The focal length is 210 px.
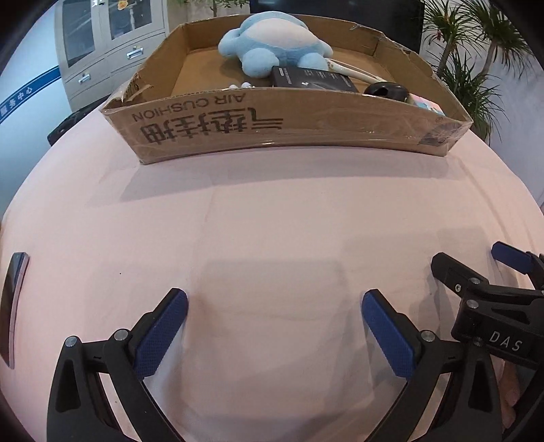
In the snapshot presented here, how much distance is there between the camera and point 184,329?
0.100 metres

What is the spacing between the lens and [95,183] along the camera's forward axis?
0.153m

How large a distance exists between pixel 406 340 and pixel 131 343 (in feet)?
0.341

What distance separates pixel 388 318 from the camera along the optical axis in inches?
2.90

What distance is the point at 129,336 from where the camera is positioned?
0.062 metres

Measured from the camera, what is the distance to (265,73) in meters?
0.179

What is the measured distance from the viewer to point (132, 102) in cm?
12.7

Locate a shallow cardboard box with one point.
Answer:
[292, 119]

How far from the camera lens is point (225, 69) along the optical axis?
21.9cm

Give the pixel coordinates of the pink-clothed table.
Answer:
(272, 245)

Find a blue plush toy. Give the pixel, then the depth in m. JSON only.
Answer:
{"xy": [272, 47], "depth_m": 0.160}

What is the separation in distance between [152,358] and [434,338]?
110 mm

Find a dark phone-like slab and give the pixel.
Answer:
(12, 306)

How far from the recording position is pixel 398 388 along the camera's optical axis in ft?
0.263

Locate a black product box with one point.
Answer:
[313, 78]

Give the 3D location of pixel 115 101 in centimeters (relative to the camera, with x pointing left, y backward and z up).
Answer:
(12.8, -11.0, 10.4)

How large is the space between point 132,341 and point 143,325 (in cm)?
1.0

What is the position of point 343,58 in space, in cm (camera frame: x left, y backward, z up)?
(-12.0, -25.9, 29.3)
